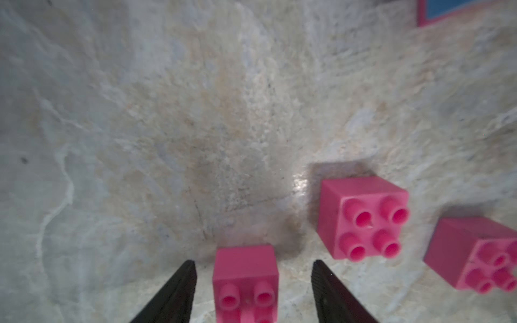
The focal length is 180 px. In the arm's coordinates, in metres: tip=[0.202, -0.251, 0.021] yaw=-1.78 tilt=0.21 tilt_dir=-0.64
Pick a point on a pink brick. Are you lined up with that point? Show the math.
Pink brick: pixel (245, 282)
Spot straight below the gripper: (254, 266)
Offset right in the picture ≈ -0.005 m
Offset up in the picture ≈ 0.002 m
Picture right, in the arm's axes = (cos(yaw), sin(yaw)) = (cos(-1.78), sin(-1.78)) = (-0.208, -0.978)
Picture up, in the arm's axes = (-sin(yaw), cos(yaw)) = (0.978, -0.208)
Move = offset right × picture right + offset up × picture up = -0.005 × (-0.208, -0.978) + 0.002 × (0.978, -0.208) = (0.003, 0.004) m
Target = tip + move = (0.202, -0.251) + (0.003, 0.004) = (0.205, -0.247) m
Length of the move = √(0.003² + 0.004²) = 0.005 m
Lined up (within 0.02 m)? 0.005 < 0.02, so yes
